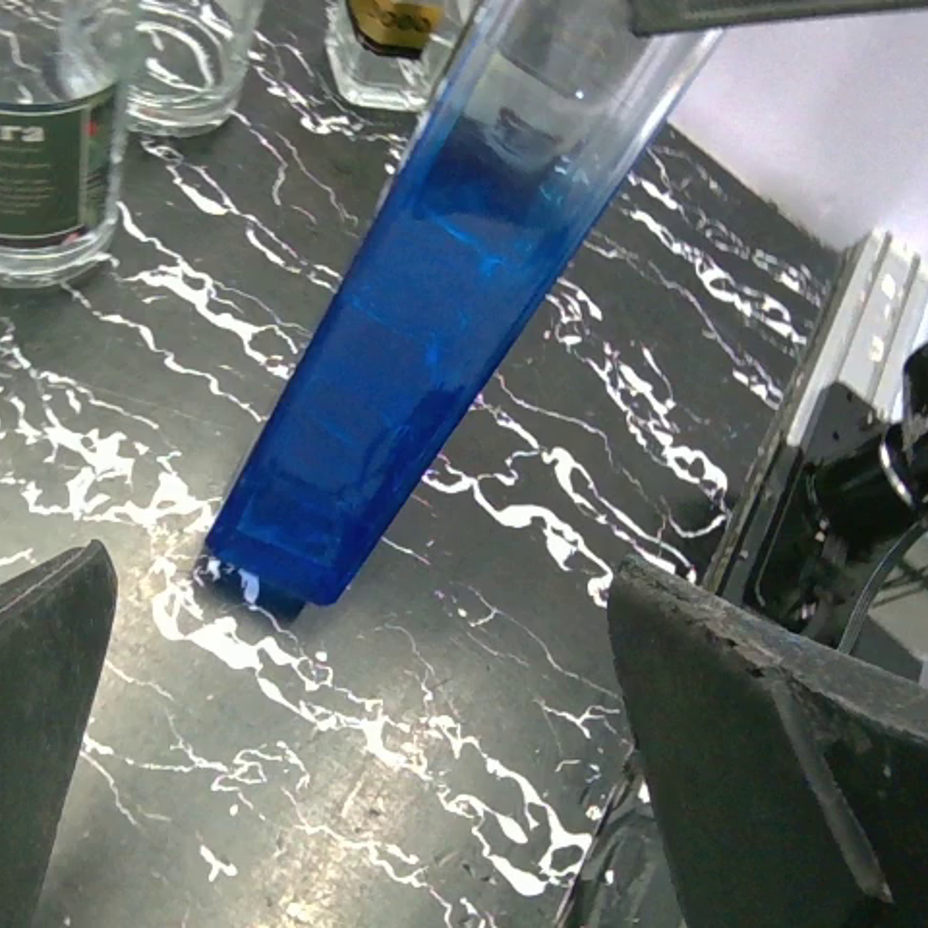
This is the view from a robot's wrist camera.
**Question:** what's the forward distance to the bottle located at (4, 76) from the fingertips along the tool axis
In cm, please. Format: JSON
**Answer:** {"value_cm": 20.7}

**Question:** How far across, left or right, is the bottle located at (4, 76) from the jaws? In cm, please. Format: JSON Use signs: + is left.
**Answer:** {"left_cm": 12.3}

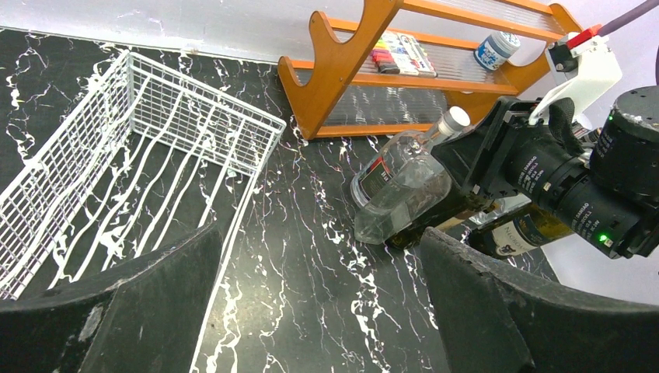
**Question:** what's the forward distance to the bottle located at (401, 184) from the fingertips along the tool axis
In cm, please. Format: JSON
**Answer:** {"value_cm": 25.6}

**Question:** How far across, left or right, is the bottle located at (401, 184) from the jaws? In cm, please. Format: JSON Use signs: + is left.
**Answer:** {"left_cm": -12.2}

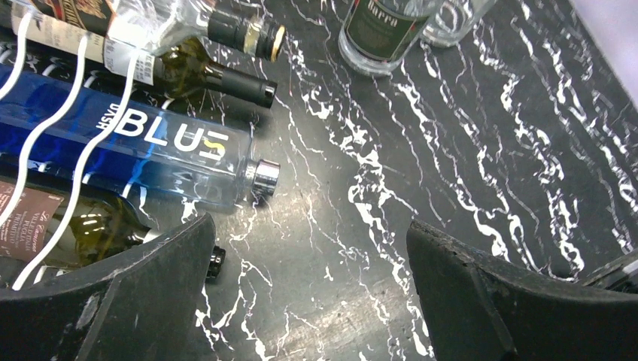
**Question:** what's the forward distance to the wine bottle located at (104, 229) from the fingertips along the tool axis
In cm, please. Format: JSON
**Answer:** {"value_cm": 6.0}

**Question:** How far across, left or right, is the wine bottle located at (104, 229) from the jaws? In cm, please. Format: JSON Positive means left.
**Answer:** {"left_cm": 17.1}

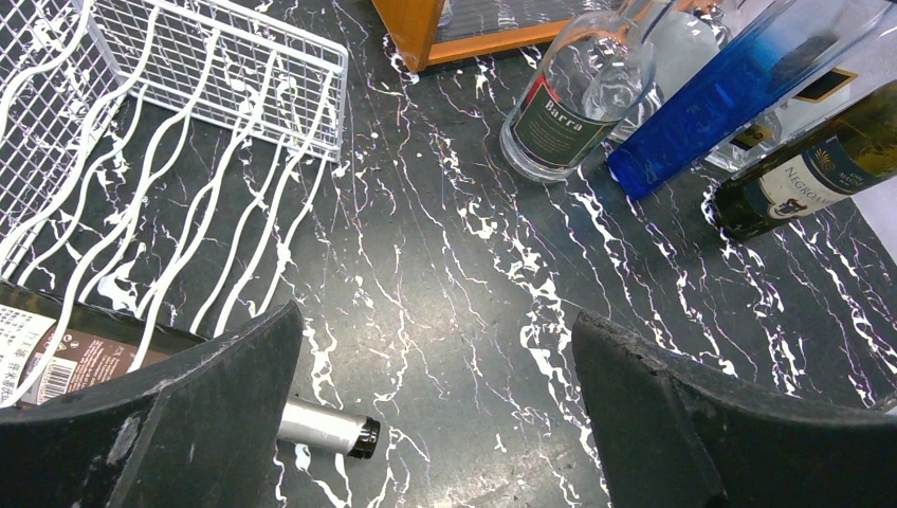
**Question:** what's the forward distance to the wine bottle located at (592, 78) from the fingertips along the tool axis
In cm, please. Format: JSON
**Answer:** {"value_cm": 26.4}

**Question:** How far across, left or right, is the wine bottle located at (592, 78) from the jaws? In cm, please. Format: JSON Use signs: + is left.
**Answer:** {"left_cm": -12.5}

